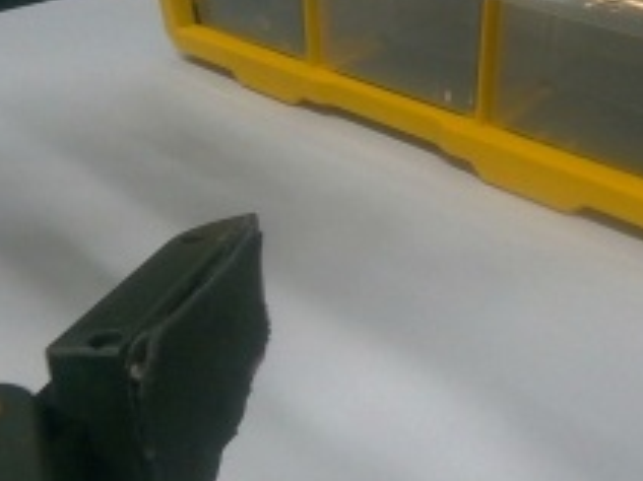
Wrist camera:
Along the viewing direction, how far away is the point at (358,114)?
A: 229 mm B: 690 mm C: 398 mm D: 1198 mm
C
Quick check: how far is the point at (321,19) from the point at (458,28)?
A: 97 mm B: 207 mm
A
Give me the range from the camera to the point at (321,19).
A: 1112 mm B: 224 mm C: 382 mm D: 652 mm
C
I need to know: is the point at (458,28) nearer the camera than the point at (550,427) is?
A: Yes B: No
B
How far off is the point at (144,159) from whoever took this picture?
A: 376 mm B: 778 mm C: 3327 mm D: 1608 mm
A
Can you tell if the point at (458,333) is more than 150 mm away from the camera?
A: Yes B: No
A
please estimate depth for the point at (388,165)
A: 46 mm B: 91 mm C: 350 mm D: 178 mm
C
